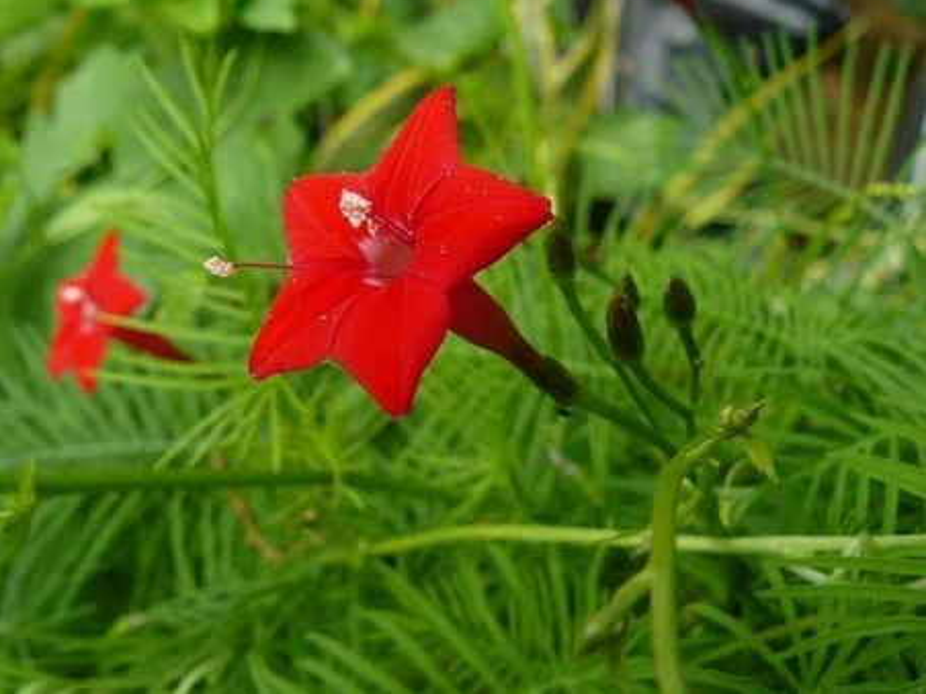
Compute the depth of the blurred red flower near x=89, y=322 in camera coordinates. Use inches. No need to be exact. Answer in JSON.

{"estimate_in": 8}

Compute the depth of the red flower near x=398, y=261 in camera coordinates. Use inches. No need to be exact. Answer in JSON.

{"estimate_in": 6}

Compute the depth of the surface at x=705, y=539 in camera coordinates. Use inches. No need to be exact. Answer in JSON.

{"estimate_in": 6}

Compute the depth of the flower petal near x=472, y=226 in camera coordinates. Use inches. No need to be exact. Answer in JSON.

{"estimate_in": 6}

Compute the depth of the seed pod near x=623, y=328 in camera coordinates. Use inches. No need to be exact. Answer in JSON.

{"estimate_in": 6}

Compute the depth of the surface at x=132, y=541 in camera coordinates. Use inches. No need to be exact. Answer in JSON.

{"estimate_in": 9}

